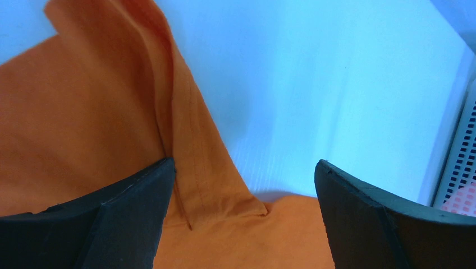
How far ahead of your fingertips is the creased short sleeve near column 191, row 145, counting only the way the gripper faces? (Unit: centimeters) Reply in plain English. -> Looks like 1.3 centimeters.
Left of the end effector or right of it, where's the creased short sleeve near column 191, row 145? Reply in plain English. -> My answer: left.
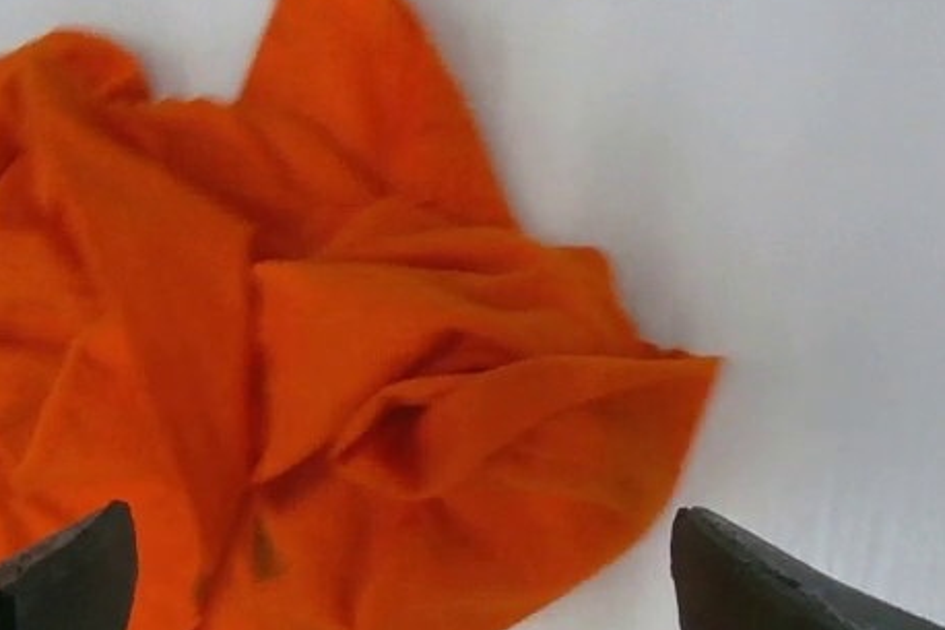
How far ahead of your fingertips is the bunched orange cloth near column 376, row 401, counting only the way the gripper faces? (Unit: centimeters) Reply in plain English. -> Looks like 9.9 centimeters.
Left of the end effector or right of it, where's the bunched orange cloth near column 376, row 401? Reply in plain English. -> My answer: left.
